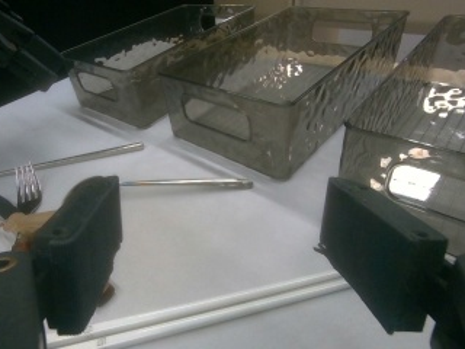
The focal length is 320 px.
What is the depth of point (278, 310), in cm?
19.6
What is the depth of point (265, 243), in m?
0.24
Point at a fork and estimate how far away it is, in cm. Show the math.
Pixel: (26, 182)
Endpoints: (16, 188), (39, 186)
Apparent size = √((39 - 16)² + (188 - 186)²) = 23 px
Actual size ≈ 2.4 cm
Depth = focal length · actual size / apparent size = 320 · 2.4 / 23 = 33.4 cm
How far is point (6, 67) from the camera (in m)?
0.30
